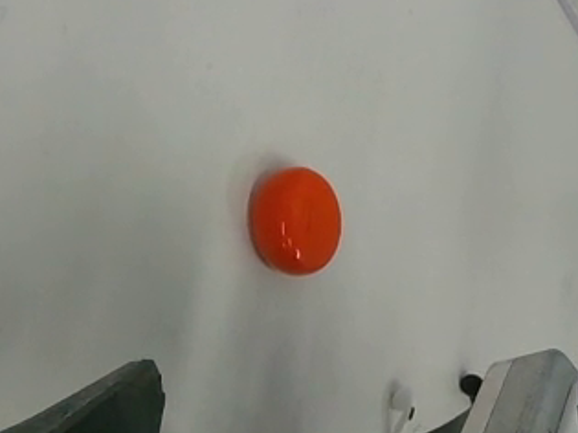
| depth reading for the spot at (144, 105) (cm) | 29 |
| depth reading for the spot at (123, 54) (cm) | 28 |
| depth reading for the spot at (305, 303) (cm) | 35 |
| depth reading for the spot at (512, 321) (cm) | 52 |
